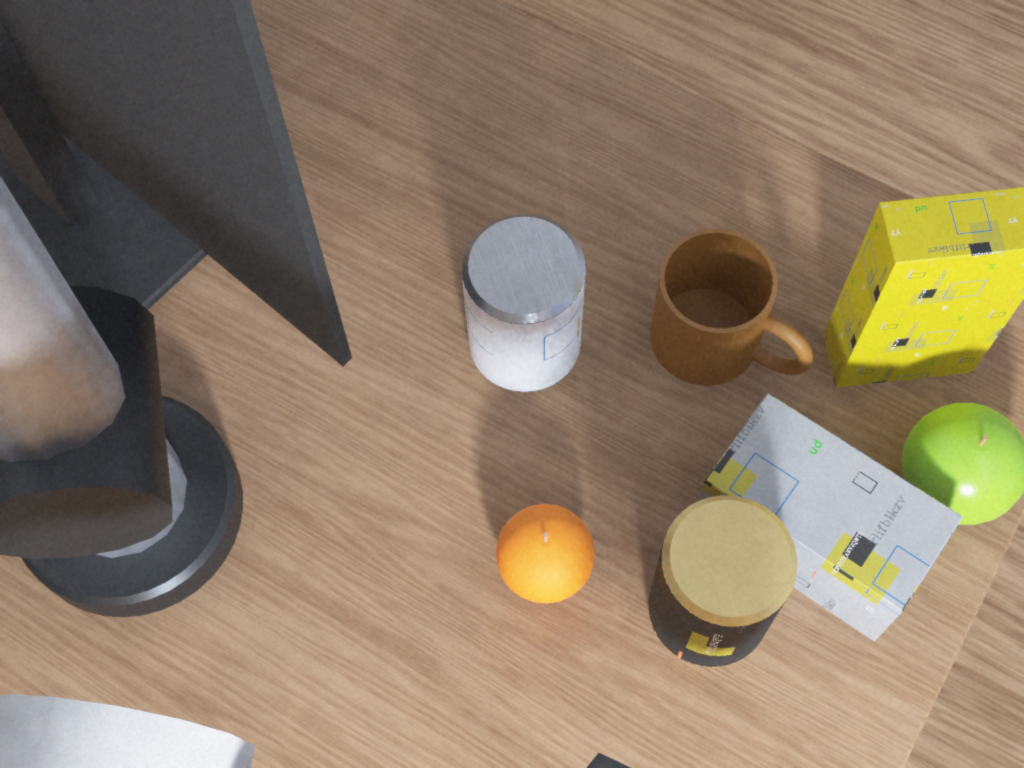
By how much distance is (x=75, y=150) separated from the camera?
3.286ft

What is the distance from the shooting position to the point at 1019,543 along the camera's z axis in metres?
1.658

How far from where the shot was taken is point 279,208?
2.280ft

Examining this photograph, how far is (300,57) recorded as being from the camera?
41.05 inches

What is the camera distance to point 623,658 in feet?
2.828

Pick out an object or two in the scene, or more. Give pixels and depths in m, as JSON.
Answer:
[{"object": "box", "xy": [836, 514], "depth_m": 0.819}]

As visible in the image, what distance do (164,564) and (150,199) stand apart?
8.81 inches

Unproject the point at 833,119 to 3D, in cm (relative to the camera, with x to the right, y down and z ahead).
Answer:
(42.9, -35.3, 189.5)

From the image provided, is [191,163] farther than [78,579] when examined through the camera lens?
No

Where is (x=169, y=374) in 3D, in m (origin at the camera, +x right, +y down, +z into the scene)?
(-0.227, -0.006, 0.942)

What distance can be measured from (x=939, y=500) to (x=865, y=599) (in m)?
0.082

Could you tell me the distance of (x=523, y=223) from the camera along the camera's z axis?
2.814 feet

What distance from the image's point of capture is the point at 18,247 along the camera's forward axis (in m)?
0.584

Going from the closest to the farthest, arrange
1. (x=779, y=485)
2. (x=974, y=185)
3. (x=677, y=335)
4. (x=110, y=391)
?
(x=110, y=391) → (x=779, y=485) → (x=677, y=335) → (x=974, y=185)

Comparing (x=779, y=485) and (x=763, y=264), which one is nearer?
(x=779, y=485)

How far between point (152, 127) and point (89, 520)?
0.209 metres

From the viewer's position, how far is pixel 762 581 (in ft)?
2.516

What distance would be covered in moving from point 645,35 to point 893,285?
123.2cm
